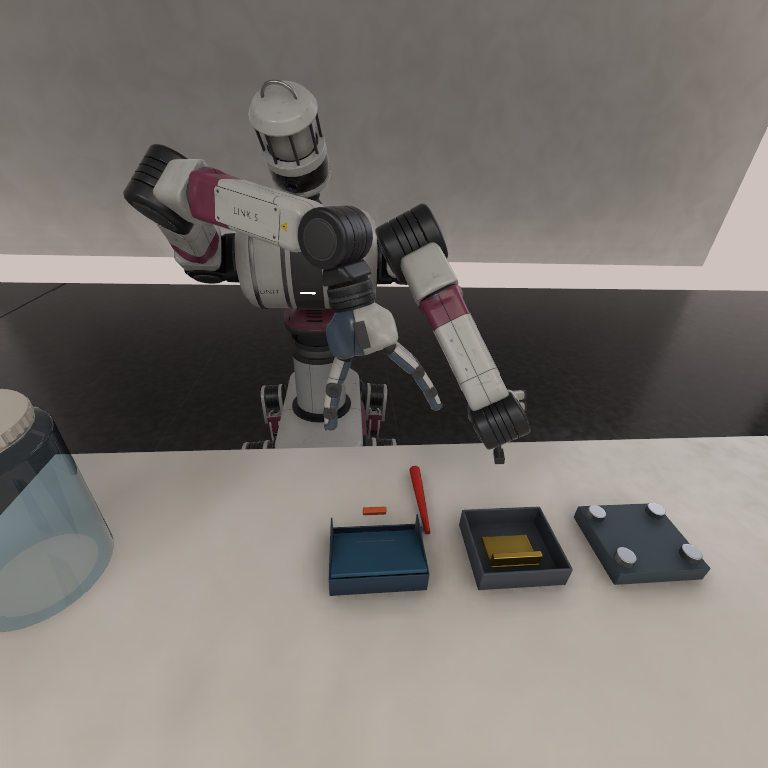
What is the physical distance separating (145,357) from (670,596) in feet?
9.74

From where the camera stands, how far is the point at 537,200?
4.76m

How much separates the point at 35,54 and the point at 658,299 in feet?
21.50

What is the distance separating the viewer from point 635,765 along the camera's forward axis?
43.4 cm

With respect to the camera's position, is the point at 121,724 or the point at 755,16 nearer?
the point at 121,724

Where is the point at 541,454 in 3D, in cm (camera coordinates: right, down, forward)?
(34.5, 15.4, 86.2)

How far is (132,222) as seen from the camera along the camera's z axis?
177.80 inches

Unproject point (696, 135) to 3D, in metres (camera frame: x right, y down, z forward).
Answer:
(3.595, -2.858, 4.527)

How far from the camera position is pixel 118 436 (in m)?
1.99

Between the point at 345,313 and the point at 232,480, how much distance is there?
1.504 feet

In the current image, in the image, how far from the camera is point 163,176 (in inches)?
21.74

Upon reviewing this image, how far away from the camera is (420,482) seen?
75.5cm

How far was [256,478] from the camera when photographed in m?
0.77

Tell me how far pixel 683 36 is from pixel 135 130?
571.1cm

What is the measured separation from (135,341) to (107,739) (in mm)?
2948

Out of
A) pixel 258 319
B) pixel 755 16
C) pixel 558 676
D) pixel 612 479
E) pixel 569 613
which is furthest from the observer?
pixel 755 16

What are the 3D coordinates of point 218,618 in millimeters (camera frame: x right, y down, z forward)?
(-230, 326, 547)

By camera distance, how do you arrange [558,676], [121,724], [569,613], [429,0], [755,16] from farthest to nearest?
[755,16] → [429,0] → [569,613] → [558,676] → [121,724]

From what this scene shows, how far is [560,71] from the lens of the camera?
4.10 meters

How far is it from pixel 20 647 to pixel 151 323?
308.8 centimetres

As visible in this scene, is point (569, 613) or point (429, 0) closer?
point (569, 613)

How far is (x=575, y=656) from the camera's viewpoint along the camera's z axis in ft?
1.72

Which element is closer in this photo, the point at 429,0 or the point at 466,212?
the point at 429,0
